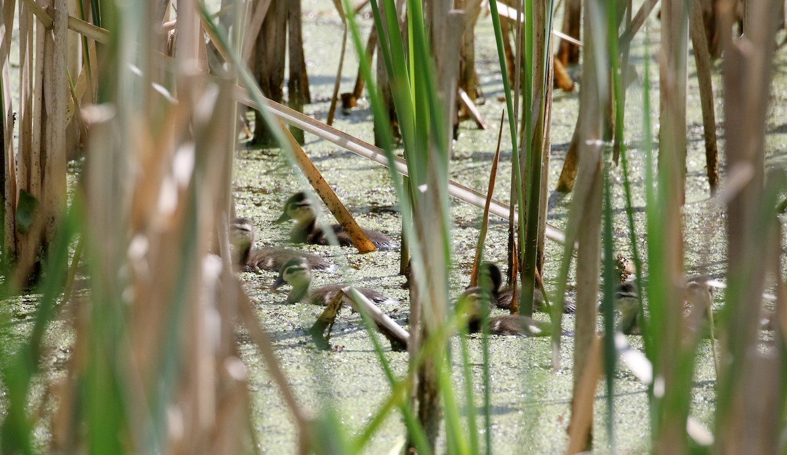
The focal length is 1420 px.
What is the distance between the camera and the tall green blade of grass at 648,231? 1.27 m
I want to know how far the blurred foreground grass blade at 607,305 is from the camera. 1.33 m
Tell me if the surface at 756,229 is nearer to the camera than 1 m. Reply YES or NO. NO
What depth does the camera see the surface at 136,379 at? 1.18 m
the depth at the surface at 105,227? 1.18 m
